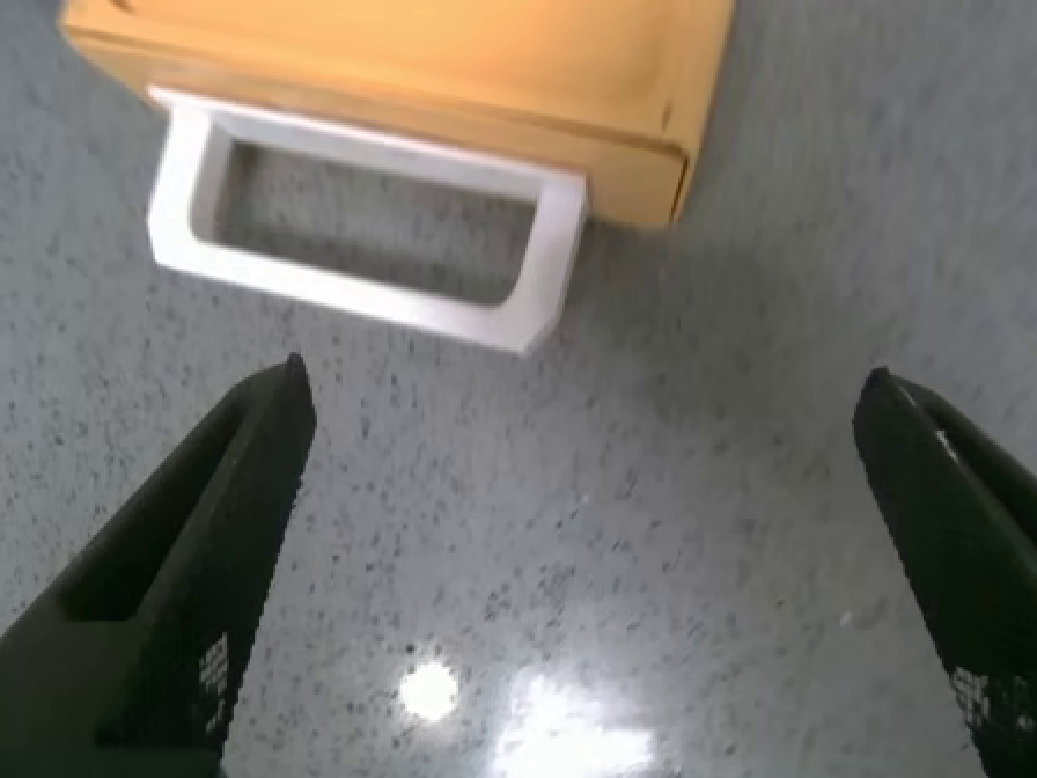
Find the true width of the handle seen at (211, 123). A rough figure will do.
0.06 m
What is the true length of the handle seen at (211, 123), not its size in pixels? A rough figure will do.
0.14 m
Estimate the distance between the camera and the handle seen at (211, 123). A rough figure will do.
0.25 m
